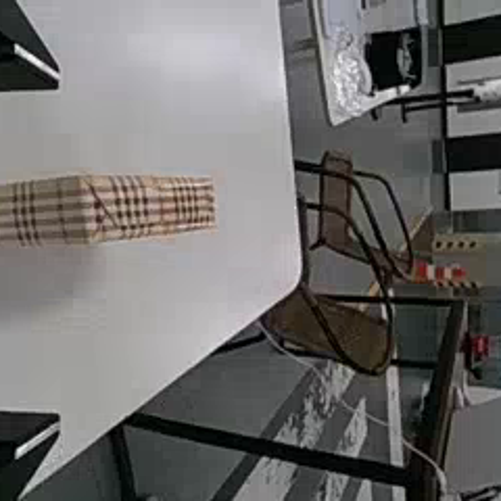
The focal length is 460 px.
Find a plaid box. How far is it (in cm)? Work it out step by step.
Pixel: (88, 211)
Opposite edges: (78, 175), (80, 242)
Size in pixels = √((80 − 78)² + (242 − 175)²) = 67 px
True size ≈ 2.9 cm
Depth = focal length × true size / size in pixels = 460 × 2.9 / 67 = 19.9 cm
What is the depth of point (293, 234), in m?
0.667
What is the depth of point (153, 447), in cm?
186.8
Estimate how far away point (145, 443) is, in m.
1.826
